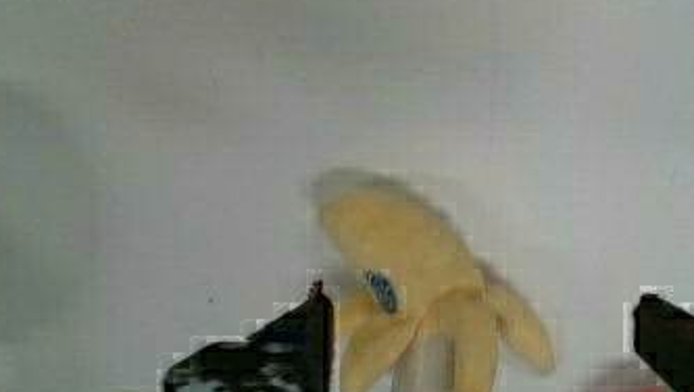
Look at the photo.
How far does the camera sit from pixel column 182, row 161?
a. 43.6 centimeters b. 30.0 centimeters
b. 30.0 centimeters
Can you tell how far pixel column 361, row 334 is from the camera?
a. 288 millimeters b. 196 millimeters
a. 288 millimeters
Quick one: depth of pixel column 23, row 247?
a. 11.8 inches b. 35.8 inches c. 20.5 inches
a. 11.8 inches
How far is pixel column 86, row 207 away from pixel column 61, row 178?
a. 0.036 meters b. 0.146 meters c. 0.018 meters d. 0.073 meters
c. 0.018 meters
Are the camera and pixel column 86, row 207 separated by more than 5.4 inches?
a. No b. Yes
b. Yes
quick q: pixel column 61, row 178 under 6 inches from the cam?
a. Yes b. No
b. No
